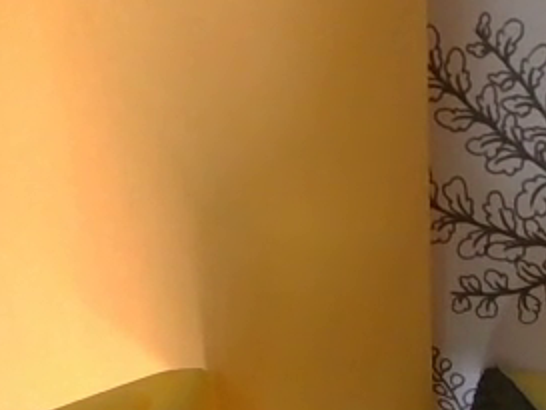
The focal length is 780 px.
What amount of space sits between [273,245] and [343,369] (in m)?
0.016

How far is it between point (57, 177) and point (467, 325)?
5.5 cm

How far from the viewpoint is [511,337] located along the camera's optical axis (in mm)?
88

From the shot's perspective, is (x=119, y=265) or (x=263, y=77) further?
(x=119, y=265)

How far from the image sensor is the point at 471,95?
79mm

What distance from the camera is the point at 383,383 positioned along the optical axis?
0.295 feet

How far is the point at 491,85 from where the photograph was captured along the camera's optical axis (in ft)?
0.254

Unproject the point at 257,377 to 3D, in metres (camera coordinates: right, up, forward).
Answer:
(-0.002, -0.020, 0.095)

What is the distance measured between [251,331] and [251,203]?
16 millimetres

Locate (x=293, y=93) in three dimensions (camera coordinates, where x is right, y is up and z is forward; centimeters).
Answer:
(0.2, 1.1, 7.8)

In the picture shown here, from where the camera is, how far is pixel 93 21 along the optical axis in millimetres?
90

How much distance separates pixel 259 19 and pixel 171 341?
0.046 m

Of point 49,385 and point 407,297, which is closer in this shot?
point 407,297

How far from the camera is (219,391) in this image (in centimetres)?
10.1

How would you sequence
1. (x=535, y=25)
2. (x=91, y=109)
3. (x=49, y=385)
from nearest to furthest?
1. (x=535, y=25)
2. (x=91, y=109)
3. (x=49, y=385)

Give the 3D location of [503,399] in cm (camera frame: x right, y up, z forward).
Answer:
(2.6, -2.1, 8.8)

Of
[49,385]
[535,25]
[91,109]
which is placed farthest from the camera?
[49,385]

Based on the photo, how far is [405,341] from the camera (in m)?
0.089

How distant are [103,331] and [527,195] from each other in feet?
0.201

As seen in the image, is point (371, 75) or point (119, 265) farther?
point (119, 265)

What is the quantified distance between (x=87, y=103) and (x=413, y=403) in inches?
2.06

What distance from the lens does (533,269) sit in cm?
8.3

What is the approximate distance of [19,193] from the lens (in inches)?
4.39
